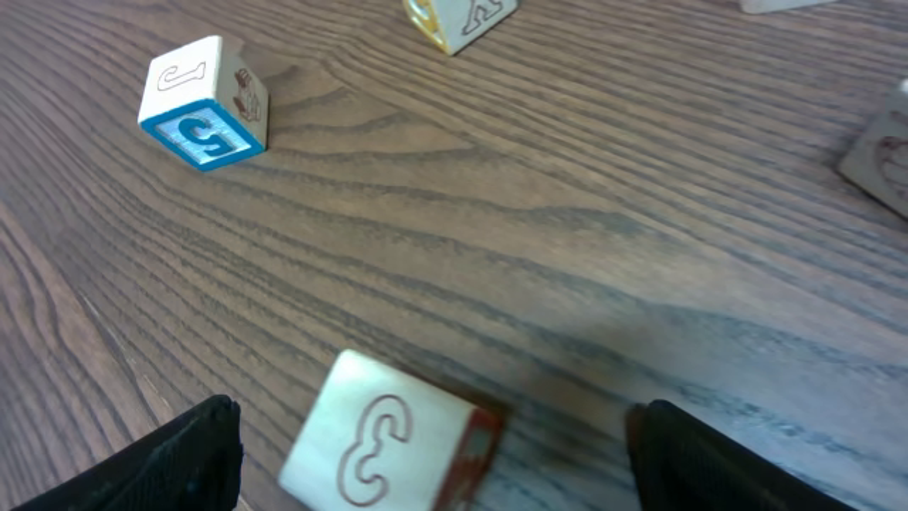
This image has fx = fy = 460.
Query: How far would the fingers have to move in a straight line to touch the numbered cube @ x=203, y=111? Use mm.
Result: 128 millimetres
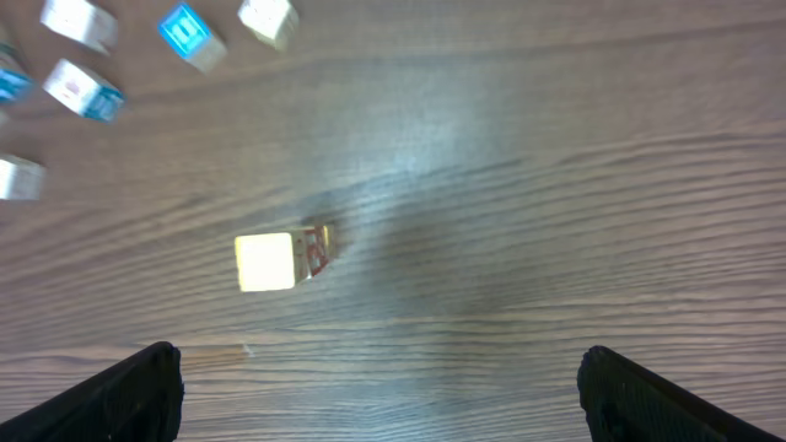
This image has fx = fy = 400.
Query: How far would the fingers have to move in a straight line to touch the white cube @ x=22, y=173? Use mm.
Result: 385 millimetres
